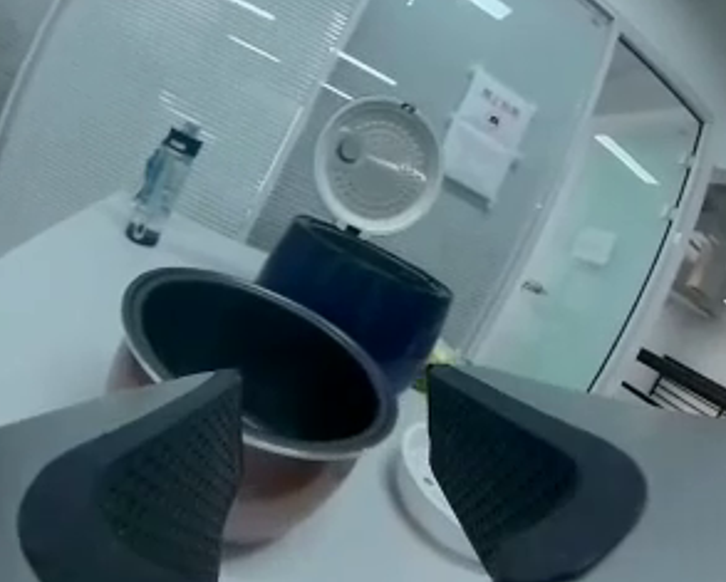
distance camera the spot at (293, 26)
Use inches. 43.5 in
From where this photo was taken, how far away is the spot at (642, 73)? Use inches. 59.7 in
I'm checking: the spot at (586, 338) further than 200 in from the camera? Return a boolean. false
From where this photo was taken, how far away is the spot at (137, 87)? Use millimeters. 1070 mm
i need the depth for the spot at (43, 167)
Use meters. 1.093 m
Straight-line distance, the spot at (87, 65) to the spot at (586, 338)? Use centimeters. 282.1 cm
